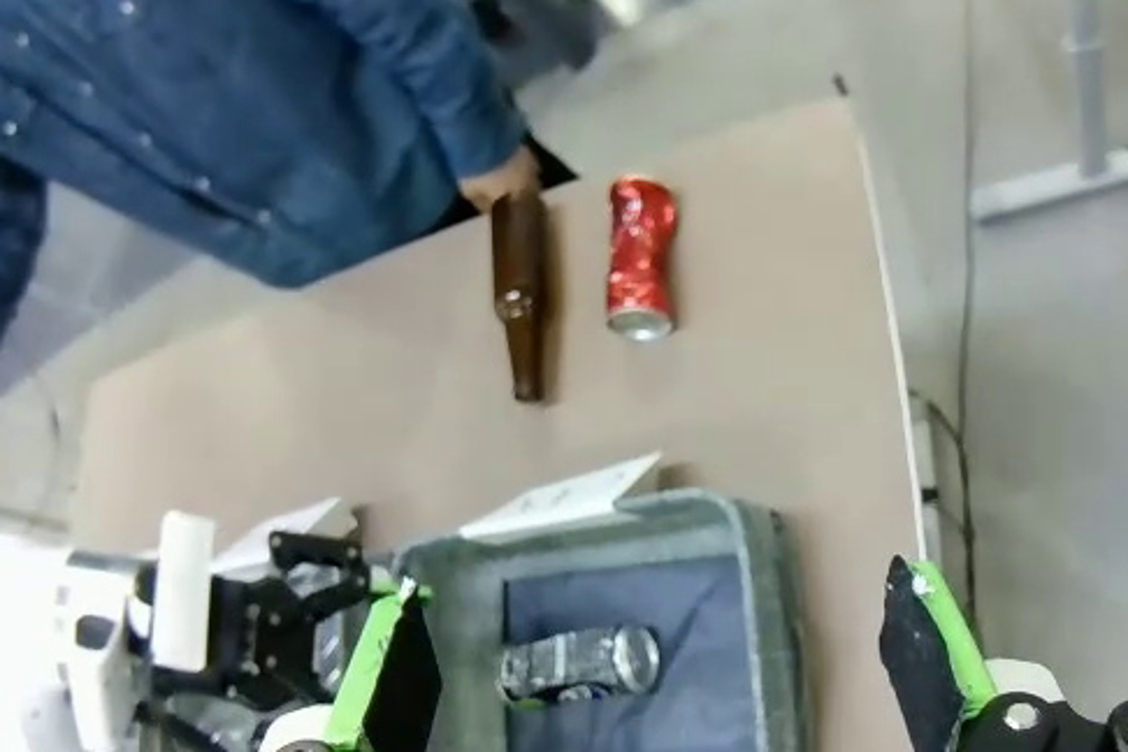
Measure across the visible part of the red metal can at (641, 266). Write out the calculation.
True span ≈ 13.3 cm
Opposite edges: (640, 340), (643, 180)
Span in the image = sqrt((643 - 640)^2 + (340 - 180)^2) = 160 px
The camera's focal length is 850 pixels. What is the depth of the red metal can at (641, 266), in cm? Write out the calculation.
Depth = focal length * true span / span in the image = 850 * 13.3 / 160 = 70.7 cm
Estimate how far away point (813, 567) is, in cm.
56.8
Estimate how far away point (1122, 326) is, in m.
1.278
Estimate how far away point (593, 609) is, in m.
0.633
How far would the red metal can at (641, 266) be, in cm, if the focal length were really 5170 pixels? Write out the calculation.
Depth = focal length * true span / span in the image = 5170 * 13.3 / 160 = 429.8 cm
